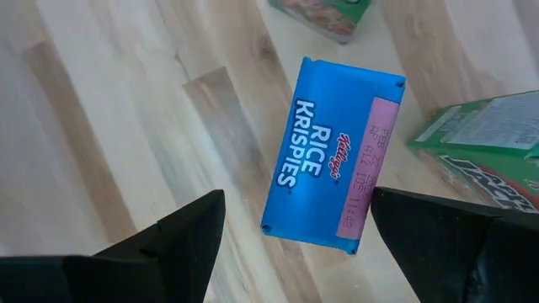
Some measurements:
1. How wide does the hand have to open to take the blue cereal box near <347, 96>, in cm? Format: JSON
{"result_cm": 3.8}
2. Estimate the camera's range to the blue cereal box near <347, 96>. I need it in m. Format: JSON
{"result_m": 0.102}
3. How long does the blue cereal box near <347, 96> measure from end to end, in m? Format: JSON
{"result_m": 0.069}
